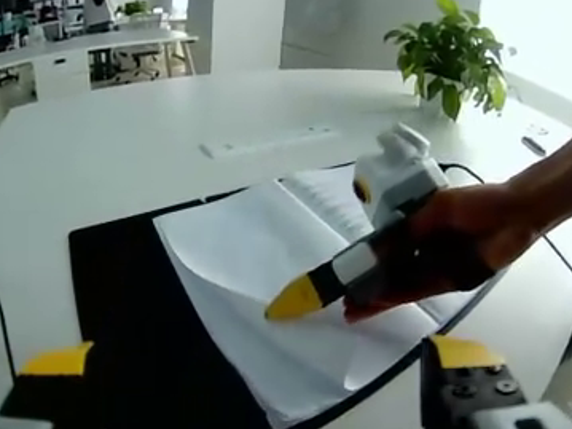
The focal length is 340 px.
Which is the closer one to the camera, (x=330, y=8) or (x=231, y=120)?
(x=231, y=120)

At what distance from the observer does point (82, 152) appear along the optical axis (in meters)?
0.526

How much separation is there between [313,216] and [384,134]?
0.526 ft

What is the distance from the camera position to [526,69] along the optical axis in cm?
179.2

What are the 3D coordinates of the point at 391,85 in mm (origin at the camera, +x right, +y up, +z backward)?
(423, 500, -1212)

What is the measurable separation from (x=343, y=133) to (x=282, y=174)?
0.818 feet

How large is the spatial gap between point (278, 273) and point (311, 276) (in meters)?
0.079

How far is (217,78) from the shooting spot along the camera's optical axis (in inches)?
39.94

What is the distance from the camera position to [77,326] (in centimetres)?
25.4

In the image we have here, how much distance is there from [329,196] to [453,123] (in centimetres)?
67.1

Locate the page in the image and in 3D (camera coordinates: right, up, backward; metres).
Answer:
(255, 249), at (-0.033, -0.039, -0.369)

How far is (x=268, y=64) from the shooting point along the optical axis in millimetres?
3011

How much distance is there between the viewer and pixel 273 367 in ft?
0.834

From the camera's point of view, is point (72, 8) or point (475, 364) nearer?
point (475, 364)

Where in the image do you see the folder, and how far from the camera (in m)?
[129, 338], 0.257 m

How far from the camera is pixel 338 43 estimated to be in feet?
9.915

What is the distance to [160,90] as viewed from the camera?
0.871m

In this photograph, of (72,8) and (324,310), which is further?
(72,8)

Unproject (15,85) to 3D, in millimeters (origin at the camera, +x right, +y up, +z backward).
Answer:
(-3999, 1871, -3508)
